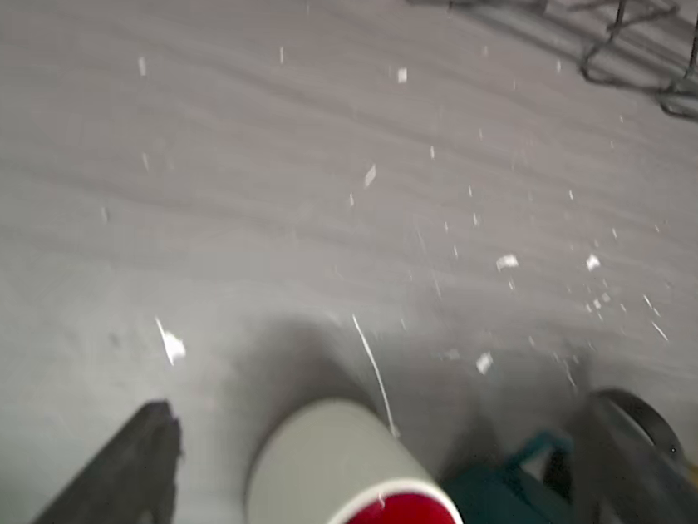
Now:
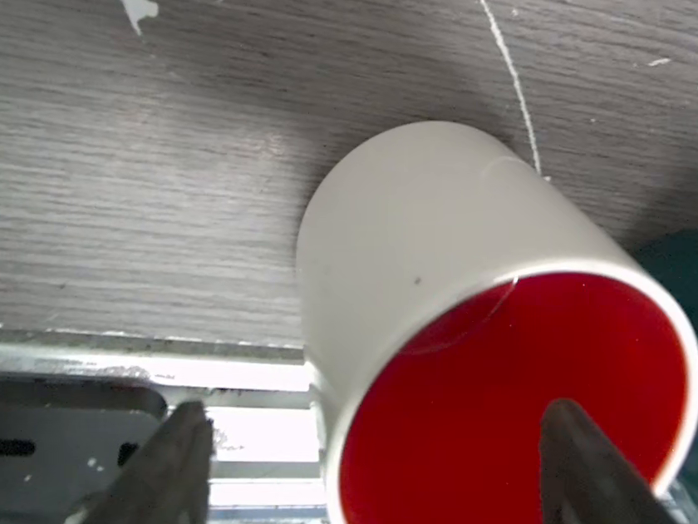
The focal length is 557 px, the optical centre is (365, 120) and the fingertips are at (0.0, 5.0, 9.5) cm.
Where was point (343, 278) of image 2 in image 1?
[281, 508]
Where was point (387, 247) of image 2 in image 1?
[304, 485]
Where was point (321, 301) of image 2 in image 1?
out of view
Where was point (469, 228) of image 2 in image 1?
[355, 469]
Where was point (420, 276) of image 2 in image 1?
[324, 502]
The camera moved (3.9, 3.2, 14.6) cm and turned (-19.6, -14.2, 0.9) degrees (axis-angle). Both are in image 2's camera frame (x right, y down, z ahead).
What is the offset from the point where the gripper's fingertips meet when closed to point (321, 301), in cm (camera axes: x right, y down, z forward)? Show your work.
In image 1: out of view, so can't triangulate
Estimated depth ≈ 13.2 cm
Right of the camera ≈ -1.0 cm
Down from the camera ≈ 4.0 cm
From the fingertips = (right, down, depth) - fingertips = (-1.0, 4.0, 13.2) - (0.0, 5.0, 9.5) = (-1.0, -1.0, 3.7) cm
If I closed now, would that point be between the fingertips? no
